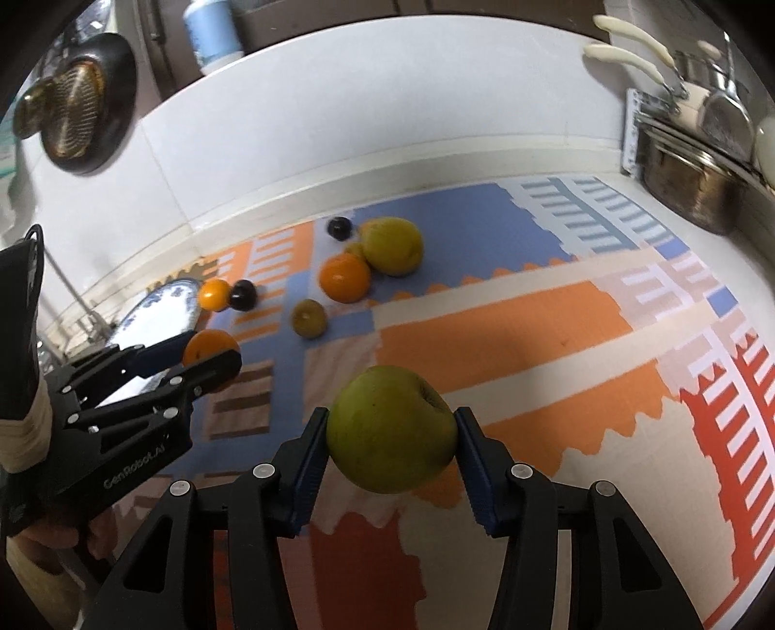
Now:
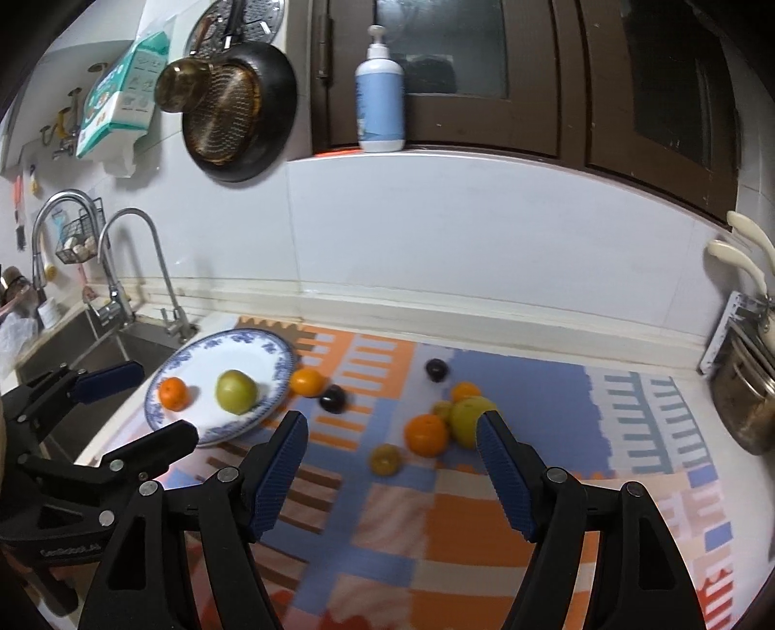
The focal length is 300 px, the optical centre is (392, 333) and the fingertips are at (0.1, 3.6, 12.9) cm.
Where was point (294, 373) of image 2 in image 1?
[200, 292]
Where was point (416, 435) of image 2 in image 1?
[332, 276]
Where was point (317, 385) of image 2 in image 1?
[224, 292]
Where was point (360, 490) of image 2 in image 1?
[294, 363]
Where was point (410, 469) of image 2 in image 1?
[341, 320]
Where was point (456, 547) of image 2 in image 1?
[427, 378]
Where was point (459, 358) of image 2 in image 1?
[362, 213]
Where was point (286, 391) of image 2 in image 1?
[197, 313]
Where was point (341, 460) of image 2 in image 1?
[267, 345]
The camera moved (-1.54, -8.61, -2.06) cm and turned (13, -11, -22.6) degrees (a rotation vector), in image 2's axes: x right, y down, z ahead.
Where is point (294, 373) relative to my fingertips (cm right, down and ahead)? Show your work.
In image 1: (200, 292)
Lens distortion: too large to triangulate
Estimated depth ~ 31.8 cm
Right of the camera ~ -10.9 cm
Down from the camera ~ 4.5 cm
From the fingertips = (right, down, depth) - fingertips = (-10.9, 4.5, 31.8) - (0.1, 3.6, 12.9) = (-11.0, 0.9, 18.9) cm
Between the fingers? no
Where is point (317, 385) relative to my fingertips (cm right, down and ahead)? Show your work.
In image 1: (224, 292)
Lens distortion: too large to triangulate
Estimated depth ~ 31.4 cm
Right of the camera ~ -8.2 cm
Down from the camera ~ 5.7 cm
From the fingertips = (right, down, depth) - fingertips = (-8.2, 5.7, 31.4) - (0.1, 3.6, 12.9) = (-8.3, 2.1, 18.5) cm
Between the fingers? no
